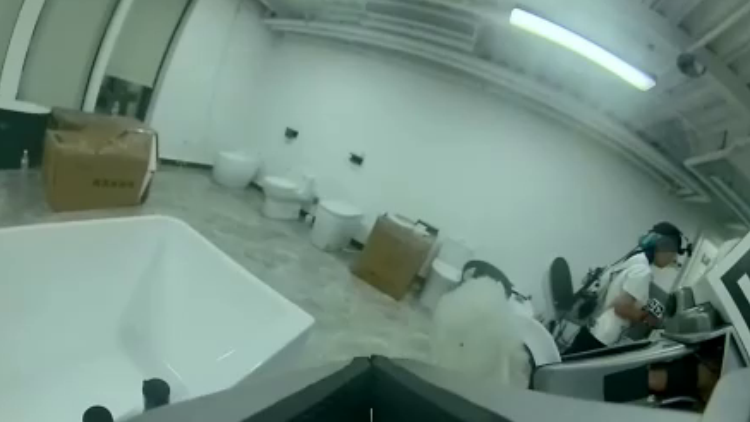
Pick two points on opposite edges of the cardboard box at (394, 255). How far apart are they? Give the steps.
True size ≈ 55.6 cm
Endpoints: (367, 242), (419, 268)
Apparent size = √((419 − 367)² + (268 − 242)²) = 58 px
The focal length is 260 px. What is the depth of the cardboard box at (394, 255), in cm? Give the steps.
Depth = focal length × true size ÷ apparent size = 260 × 55.6 ÷ 58 = 249.2 cm
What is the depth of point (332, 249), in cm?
295.7
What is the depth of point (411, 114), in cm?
311.8
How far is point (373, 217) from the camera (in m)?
3.358
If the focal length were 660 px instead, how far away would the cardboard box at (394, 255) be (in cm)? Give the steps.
Depth = focal length × true size ÷ apparent size = 660 × 55.6 ÷ 58 = 632.7 cm
